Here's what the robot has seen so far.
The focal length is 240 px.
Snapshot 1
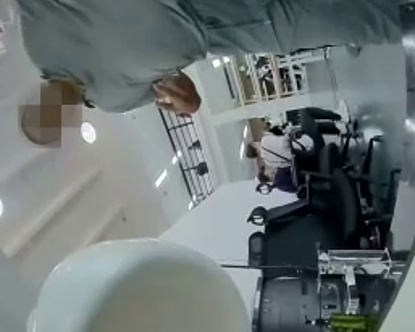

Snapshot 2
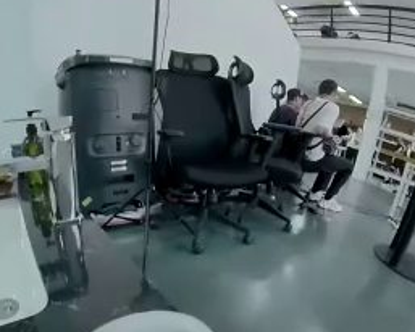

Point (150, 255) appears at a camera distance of 1.26 m.
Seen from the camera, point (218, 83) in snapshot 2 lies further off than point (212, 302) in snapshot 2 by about 0.88 m.
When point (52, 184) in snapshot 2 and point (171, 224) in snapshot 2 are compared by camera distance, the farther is point (171, 224) in snapshot 2.
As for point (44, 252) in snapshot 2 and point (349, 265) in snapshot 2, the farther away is point (349, 265) in snapshot 2.
